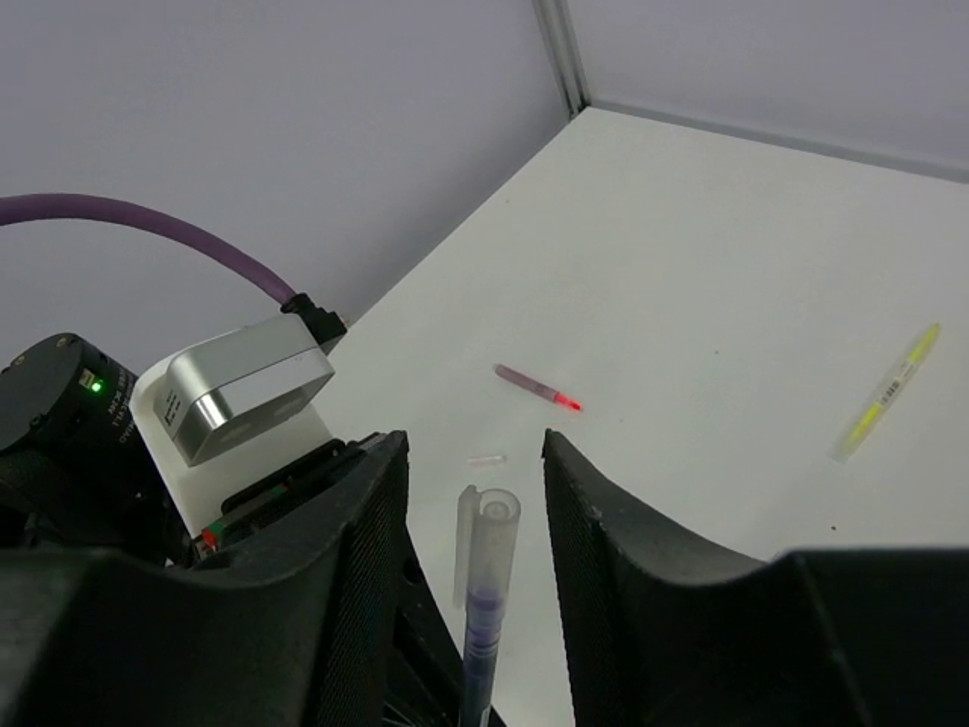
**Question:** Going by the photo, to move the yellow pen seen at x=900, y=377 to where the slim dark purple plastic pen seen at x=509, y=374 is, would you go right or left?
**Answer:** left

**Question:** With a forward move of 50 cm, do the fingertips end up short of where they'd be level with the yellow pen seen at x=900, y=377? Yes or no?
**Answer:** No.

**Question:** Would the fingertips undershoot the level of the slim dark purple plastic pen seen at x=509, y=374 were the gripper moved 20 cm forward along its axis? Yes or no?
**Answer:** Yes.

